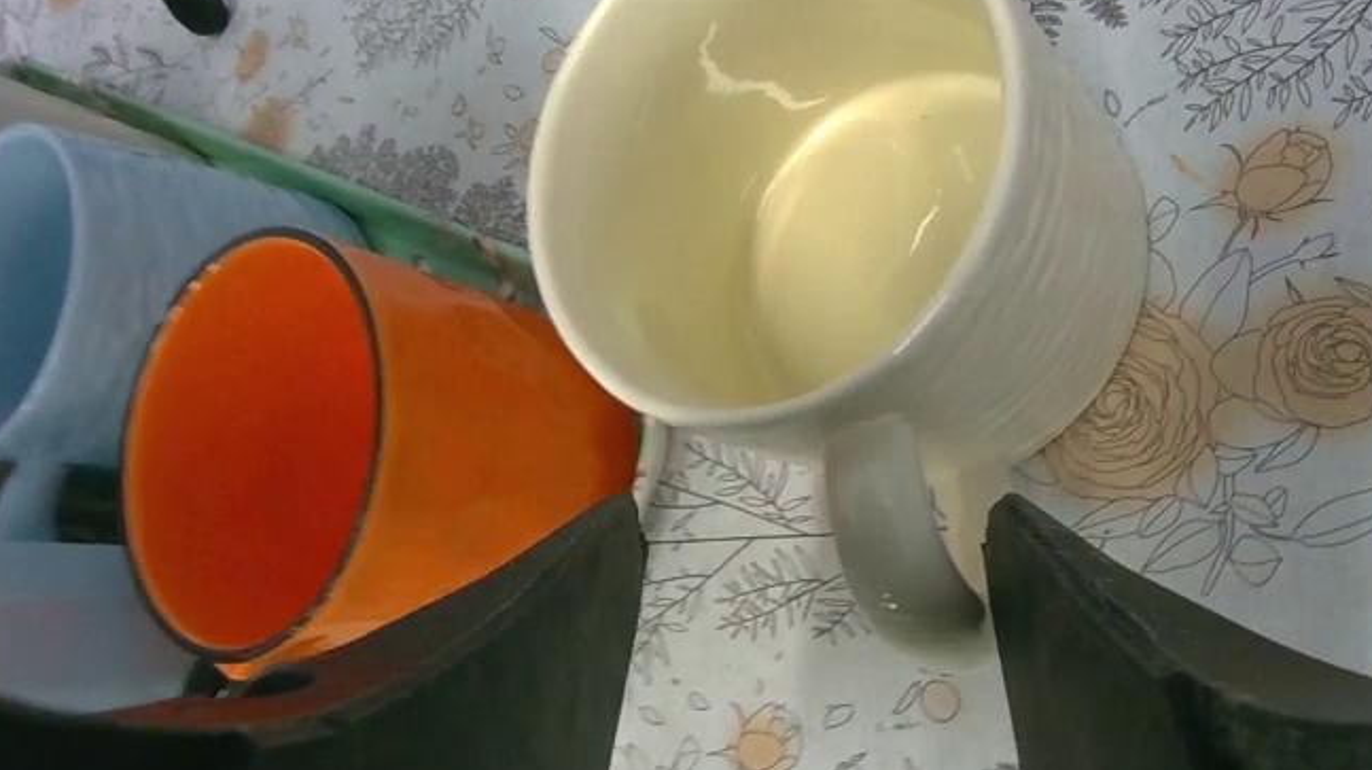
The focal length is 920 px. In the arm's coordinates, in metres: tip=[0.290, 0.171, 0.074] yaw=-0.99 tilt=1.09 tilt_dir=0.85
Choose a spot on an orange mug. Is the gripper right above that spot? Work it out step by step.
Orange mug: pixel (380, 433)
Where the gripper would land: (949, 522)
Offset right in the image ≈ -0.077 m
Offset up in the image ≈ 0.015 m
Image right, in the arm's axes = (cos(yaw), sin(yaw)) = (cos(-0.99), sin(-0.99)) = (0.549, -0.836)
Image up, in the arm's axes = (-sin(yaw), cos(yaw)) = (0.836, 0.549)
Move = offset right × image right + offset up × image up = -0.077 × (0.549, -0.836) + 0.015 × (0.836, 0.549) = (-0.030, 0.073) m
Goal = tip + move = (0.290, 0.171) + (-0.030, 0.073) = (0.260, 0.244) m
Distance to move = √((-0.030)² + 0.073²) = 0.079 m
Lined up (within 0.02 m)? 0.079 ≥ 0.02, so no
